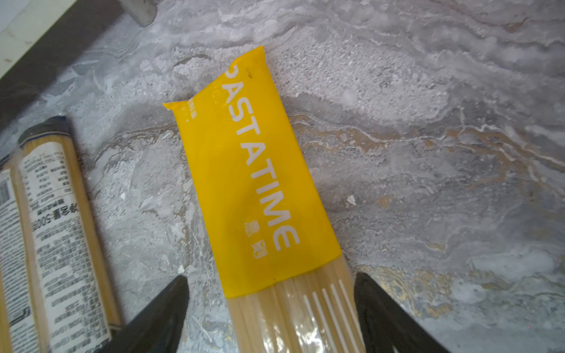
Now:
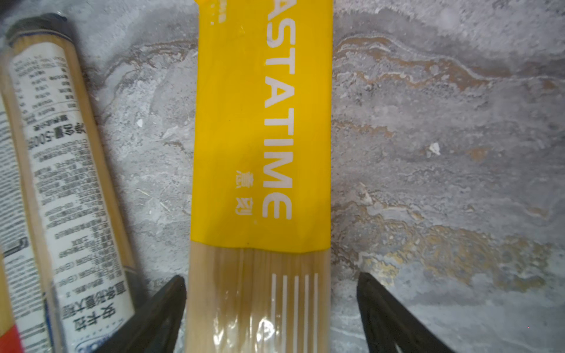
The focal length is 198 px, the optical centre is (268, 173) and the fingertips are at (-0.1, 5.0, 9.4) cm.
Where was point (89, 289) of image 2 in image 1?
[79, 348]
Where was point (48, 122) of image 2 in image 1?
[49, 206]
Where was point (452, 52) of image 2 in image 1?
[355, 122]
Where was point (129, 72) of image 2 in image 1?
[114, 155]
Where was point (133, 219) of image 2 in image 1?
[118, 279]
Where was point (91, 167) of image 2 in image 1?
[82, 240]
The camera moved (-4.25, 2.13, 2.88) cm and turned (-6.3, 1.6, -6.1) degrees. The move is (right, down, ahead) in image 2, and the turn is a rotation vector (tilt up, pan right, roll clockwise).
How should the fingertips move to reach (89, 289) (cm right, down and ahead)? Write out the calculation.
Same point in image 1: (79, 348)
Lens distortion: small
Corrected for the turn = (79, 348) rotated by (6.3, -1.6, 6.1) degrees = (68, 297)
Disparity in x = 68 - 89 = -21 px
Pixels from centre = 68 - 268 = -200 px
Depth = (focal length · move right - pixels from centre · move ahead) / disparity = (198 · (-4.25) - (-200) · 2.88) / (-21) = (-841.5 - (-576)) / (-21) = -265.5 / (-21) = 12.6 cm
Right of the camera ≈ -11.4 cm
Down from the camera ≈ 6.9 cm
From the fingertips = (right, down, depth) - fingertips = (-11.4, 6.9, 12.6) - (-0.1, 5.0, 9.4) = (-11.3, 1.9, 3.2) cm
If I closed now, would that point be between the fingertips? no
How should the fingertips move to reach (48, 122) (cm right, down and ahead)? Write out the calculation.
Same point in image 1: (49, 206)
Lens distortion: small, but non-square pixels can throw off triangulation
Estimated depth ≈ 13.9 cm
Right of the camera ≈ -15.5 cm
Down from the camera ≈ -3.4 cm
From the fingertips = (right, down, depth) - fingertips = (-15.5, -3.4, 13.9) - (-0.1, 5.0, 9.4) = (-15.4, -8.4, 4.5) cm
If I closed now, would that point be between the fingertips? no
